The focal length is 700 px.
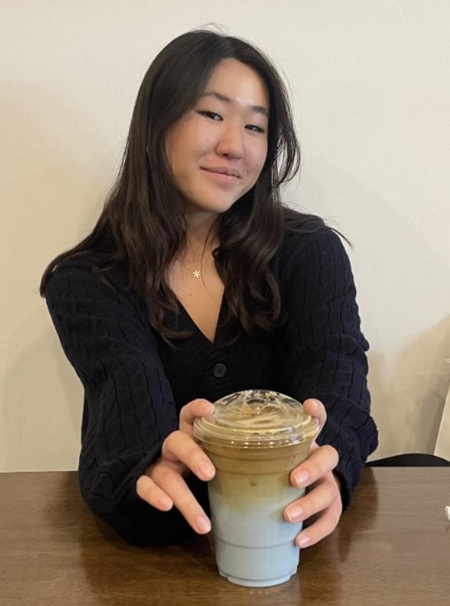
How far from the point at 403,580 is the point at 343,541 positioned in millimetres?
92

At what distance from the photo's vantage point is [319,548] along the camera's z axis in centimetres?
73

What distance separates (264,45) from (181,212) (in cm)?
46

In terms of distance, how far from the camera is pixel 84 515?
2.64ft

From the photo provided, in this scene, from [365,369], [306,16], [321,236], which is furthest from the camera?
[306,16]

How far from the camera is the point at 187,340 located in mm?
1106

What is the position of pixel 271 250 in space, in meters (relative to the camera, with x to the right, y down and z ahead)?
(0.08, -0.09, 1.17)

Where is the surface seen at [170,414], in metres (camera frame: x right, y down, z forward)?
(-0.07, 0.14, 0.86)

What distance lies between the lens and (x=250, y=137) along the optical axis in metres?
1.15

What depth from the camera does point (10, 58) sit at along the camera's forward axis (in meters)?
1.42

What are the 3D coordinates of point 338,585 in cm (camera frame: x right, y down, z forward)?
(10, 26, 65)

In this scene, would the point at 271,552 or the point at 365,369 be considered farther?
the point at 365,369

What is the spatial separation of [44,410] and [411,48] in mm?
1106

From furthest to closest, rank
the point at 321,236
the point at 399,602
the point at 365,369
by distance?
the point at 321,236
the point at 365,369
the point at 399,602

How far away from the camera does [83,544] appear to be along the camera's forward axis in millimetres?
735

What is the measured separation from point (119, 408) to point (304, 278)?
42 centimetres

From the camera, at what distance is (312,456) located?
68cm

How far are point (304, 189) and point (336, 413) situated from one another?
711 millimetres

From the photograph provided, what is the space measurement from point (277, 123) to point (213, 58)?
16cm

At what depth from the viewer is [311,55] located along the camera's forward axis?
4.66ft

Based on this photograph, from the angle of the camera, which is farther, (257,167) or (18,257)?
(18,257)

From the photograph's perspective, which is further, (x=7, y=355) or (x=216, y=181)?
(x=7, y=355)

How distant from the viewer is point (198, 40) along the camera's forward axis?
1134 mm
